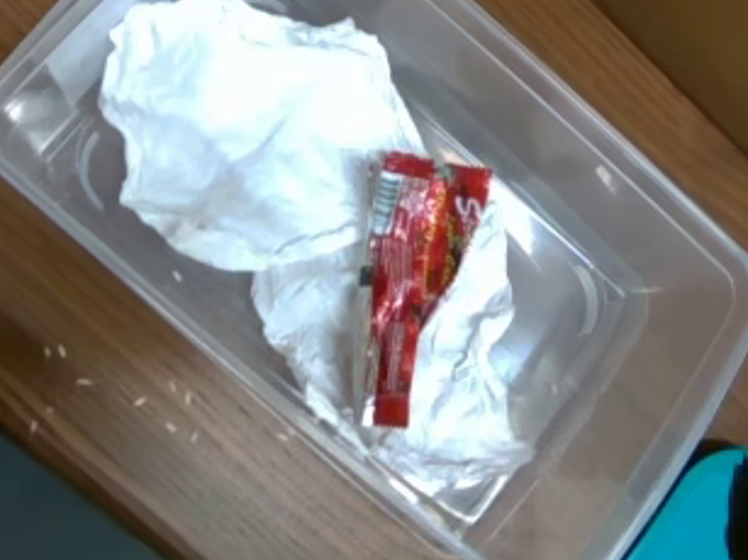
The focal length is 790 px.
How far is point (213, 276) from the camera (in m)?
0.404
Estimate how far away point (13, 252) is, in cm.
39.1
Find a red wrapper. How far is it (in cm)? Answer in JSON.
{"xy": [432, 196], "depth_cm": 40.4}
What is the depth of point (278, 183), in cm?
39.9
